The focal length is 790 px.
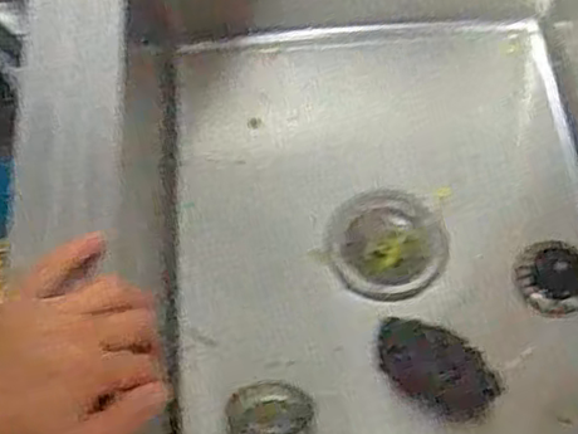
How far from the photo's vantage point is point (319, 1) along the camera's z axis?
2.779 ft

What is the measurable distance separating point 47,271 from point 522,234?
0.511m

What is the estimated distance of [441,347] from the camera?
0.695 metres

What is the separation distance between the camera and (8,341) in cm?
42.5

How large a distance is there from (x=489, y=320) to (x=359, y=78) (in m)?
0.288

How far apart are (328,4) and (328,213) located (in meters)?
0.234

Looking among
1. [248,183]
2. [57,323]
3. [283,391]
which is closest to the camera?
[57,323]

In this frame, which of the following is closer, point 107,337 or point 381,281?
point 107,337

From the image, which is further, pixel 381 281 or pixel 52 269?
pixel 381 281

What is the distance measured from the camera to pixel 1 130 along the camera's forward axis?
1.089m

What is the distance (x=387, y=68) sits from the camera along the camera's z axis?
2.754 ft

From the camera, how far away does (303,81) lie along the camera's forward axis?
0.836 m

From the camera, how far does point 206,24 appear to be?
0.837 metres

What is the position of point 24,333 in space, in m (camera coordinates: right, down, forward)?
(-0.142, 0.063, 0.428)

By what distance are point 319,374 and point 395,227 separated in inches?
6.62

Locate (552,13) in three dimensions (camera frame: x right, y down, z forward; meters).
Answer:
(0.279, -0.215, 0.836)

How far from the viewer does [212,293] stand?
2.373ft

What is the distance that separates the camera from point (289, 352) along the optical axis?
0.705m

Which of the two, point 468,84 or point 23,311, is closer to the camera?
point 23,311

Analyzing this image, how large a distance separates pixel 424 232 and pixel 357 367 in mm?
154

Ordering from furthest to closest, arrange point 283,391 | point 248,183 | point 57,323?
1. point 248,183
2. point 283,391
3. point 57,323

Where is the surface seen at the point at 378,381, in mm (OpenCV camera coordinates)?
(79, 145, 691)

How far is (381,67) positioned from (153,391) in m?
0.505
